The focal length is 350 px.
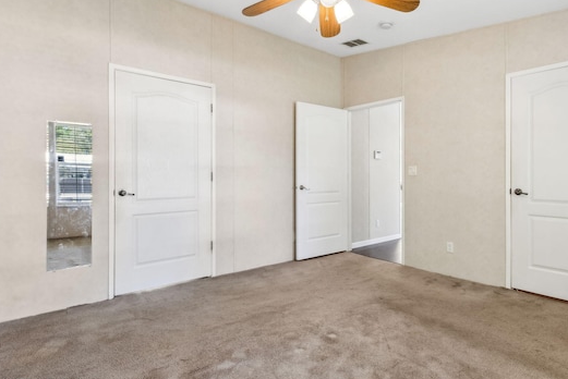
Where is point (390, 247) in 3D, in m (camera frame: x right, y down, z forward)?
(1.69, 0.91, 5.47)

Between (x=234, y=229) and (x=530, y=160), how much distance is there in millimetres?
3152

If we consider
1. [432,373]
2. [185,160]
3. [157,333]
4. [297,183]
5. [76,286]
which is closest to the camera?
[432,373]

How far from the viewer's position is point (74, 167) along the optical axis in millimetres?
3043

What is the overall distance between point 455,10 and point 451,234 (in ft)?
7.77

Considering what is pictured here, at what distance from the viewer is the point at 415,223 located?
13.9 ft

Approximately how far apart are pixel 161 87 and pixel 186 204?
3.87ft

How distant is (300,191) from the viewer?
4.57 m

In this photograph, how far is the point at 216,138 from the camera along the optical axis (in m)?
3.86

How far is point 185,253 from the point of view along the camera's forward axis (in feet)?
12.2

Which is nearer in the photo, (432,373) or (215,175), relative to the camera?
(432,373)

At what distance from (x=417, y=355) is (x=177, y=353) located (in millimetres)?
1519

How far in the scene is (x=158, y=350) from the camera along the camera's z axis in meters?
2.39

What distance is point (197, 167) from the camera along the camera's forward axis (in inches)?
148

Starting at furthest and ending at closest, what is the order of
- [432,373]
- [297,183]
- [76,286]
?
[297,183], [76,286], [432,373]

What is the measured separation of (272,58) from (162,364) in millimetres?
3423

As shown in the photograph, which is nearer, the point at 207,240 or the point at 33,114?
the point at 33,114

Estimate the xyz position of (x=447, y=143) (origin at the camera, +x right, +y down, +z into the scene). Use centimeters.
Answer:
(188, -53, 391)

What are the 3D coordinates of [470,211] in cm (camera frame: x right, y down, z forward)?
(205, 24, 375)

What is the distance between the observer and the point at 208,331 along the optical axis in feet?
8.67

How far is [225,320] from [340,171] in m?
2.80

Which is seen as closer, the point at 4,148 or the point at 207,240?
the point at 4,148

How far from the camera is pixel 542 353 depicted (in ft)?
7.28
